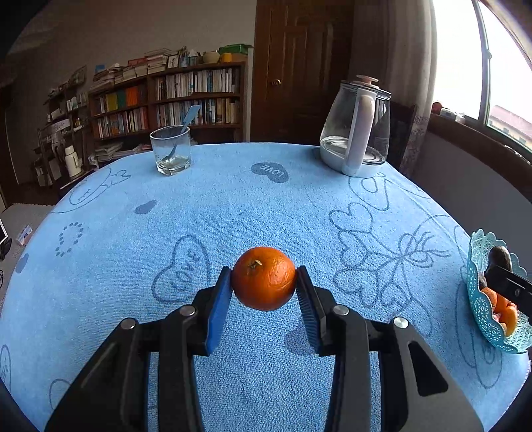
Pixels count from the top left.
the orange at (263, 275) measured width (centimetres): 3.6
direct distance the spoon at (195, 108)–the kettle at (355, 134) (centimetres): 25.6
the kettle at (355, 134) range from camera (centimetres): 28.6
